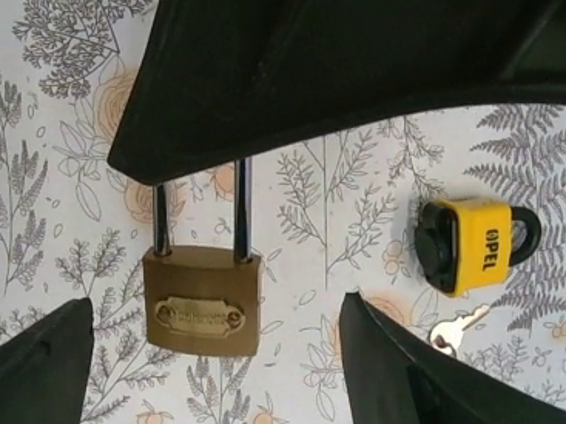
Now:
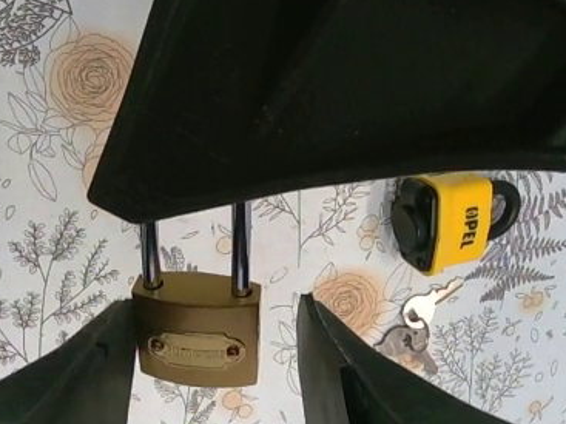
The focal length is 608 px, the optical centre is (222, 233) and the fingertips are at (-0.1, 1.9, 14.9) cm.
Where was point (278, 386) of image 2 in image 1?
[308, 409]
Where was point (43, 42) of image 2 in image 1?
[94, 77]
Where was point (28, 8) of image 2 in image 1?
[81, 47]
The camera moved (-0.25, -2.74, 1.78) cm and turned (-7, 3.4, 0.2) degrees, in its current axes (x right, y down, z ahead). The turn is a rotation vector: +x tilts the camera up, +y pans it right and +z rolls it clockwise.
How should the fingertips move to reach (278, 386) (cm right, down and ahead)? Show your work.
Same point in image 1: (308, 409)
Lens distortion: small
Corrected for the turn = (308, 409) rotated by (7, -3.4, -0.2) degrees = (270, 330)
Shift in y = 330 - 386 = -56 px
Pixels from centre = 330 - 233 = 97 px
Depth = (focal length · move down - pixels from centre · move ahead) / shift = (608 · (-2.74) - 97 · 1.78) / (-56) = (-1665.92 - 172.66) / (-56) = -1838.58 / (-56) = 32.8 cm
Right of the camera = (x - centre x) · depth / focal length = (278 - 222) · 32.8 / 608 = 3.0 cm
Down from the camera = (y - centre y) · depth / focal length = (386 - 233) · 32.8 / 608 = 8.3 cm
Offset = (right, down, depth) - fingertips = (3.0, 8.3, 32.8) - (-0.1, 1.9, 14.9) = (3.1, 6.4, 17.9) cm
Would closing now pinch that exact spot? no
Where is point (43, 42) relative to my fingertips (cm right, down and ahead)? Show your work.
Same point in image 1: (94, 77)
Lens distortion: small
Corrected for the turn = (94, 77) rotated by (7, -3.4, -0.2) degrees = (49, -8)
Shift in y = -8 - 42 = -50 px
Pixels from centre = -8 - 233 = -241 px
Depth = (focal length · move down - pixels from centre · move ahead) / shift = (608 · (-2.74) - (-241) · 1.78) / (-50) = (-1665.92 - (-428.98)) / (-50) = -1236.94 / (-50) = 24.7 cm
Right of the camera = (x - centre x) · depth / focal length = (43 - 222) · 24.7 / 608 = -7.3 cm
Down from the camera = (y - centre y) · depth / focal length = (42 - 233) · 24.7 / 608 = -7.8 cm
Offset = (right, down, depth) - fingertips = (-7.3, -7.8, 24.7) - (-0.1, 1.9, 14.9) = (-7.2, -9.7, 9.8) cm
Would closing now pinch that exact spot? no
